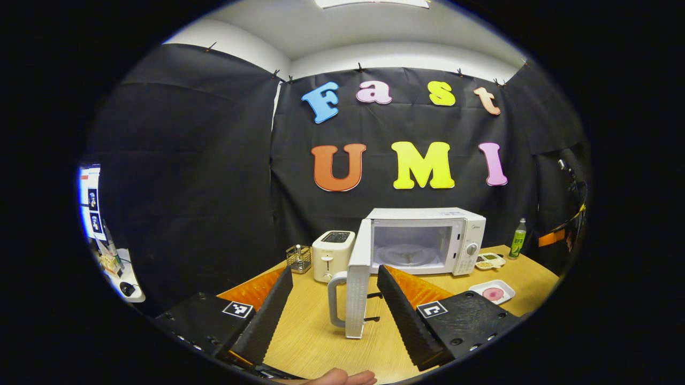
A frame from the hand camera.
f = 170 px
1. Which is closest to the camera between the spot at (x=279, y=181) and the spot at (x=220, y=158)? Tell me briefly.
The spot at (x=220, y=158) is closest.
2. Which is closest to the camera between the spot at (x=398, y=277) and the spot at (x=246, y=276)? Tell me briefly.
The spot at (x=398, y=277) is closest.
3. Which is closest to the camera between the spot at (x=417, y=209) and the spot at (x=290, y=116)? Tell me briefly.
The spot at (x=417, y=209) is closest.
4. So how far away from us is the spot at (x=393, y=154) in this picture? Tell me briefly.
About 0.878 metres.
